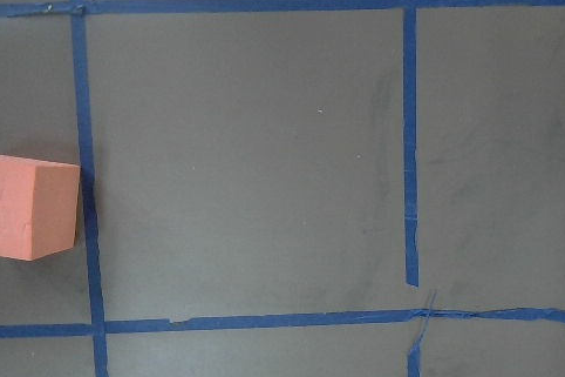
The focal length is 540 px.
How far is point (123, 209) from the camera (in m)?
0.413
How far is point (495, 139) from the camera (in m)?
0.418
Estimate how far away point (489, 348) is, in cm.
43.8
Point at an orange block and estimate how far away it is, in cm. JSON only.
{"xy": [27, 195], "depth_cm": 34.9}
